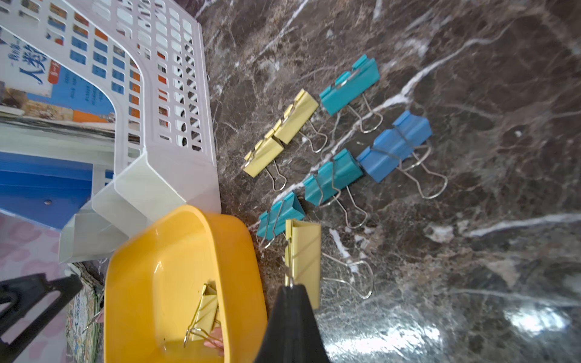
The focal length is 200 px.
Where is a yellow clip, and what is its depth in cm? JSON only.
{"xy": [301, 110], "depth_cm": 20.4}
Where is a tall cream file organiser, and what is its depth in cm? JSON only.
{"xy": [132, 44], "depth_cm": 23.8}
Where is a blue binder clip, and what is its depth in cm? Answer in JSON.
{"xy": [349, 86], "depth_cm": 17.7}
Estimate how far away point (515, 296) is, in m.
0.12
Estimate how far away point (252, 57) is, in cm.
27.4
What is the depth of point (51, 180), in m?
0.30
